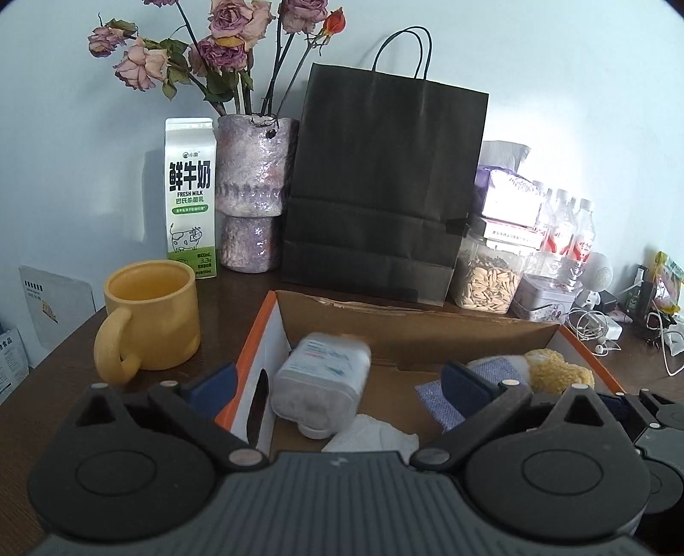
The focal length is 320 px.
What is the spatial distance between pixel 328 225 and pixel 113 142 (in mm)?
526

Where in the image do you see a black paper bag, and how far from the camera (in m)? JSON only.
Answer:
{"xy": [381, 192], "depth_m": 0.428}

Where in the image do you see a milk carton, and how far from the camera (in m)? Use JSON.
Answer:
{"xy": [190, 196], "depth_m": 0.386}

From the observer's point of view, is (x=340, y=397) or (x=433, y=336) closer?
(x=340, y=397)

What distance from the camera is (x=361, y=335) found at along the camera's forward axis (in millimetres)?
306

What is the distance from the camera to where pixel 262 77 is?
42.6 cm

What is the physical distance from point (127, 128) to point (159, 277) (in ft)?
1.481

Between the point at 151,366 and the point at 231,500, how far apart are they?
0.876 ft

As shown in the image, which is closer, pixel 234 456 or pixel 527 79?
pixel 234 456

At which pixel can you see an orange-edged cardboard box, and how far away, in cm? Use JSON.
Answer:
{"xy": [411, 329], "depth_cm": 30.5}

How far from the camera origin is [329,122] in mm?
397

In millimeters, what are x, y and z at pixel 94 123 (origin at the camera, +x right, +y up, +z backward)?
(-554, 365, -489)

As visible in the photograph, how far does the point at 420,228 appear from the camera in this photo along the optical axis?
0.439 m

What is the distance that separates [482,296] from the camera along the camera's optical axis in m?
0.465

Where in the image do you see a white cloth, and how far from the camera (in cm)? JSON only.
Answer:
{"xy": [372, 436], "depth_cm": 22.4}

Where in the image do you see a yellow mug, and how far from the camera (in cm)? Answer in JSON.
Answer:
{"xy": [149, 317], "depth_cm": 23.5}

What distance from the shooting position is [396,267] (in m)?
0.464

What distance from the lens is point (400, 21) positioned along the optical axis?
0.395 m

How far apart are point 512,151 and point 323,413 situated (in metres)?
0.424

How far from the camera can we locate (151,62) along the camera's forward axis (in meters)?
0.266

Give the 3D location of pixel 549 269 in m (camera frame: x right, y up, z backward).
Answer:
(0.398, 0.031, -0.512)

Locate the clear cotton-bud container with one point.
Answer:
[320, 378]

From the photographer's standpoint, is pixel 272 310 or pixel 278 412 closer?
pixel 278 412
